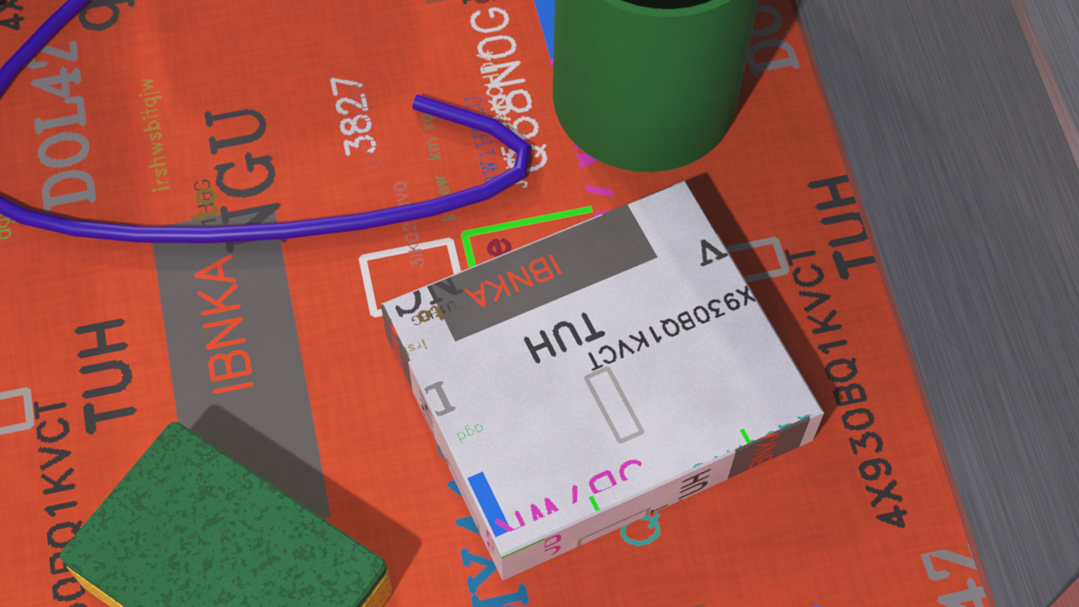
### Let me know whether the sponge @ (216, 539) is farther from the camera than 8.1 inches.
Yes.

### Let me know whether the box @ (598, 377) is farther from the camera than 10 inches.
Yes.

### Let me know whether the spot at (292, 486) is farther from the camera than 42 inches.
No.

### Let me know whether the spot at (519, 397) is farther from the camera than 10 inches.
Yes.

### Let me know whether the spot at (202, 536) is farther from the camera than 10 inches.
Yes.

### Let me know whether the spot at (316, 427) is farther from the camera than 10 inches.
Yes.

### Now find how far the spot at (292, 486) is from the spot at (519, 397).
3.2 inches.

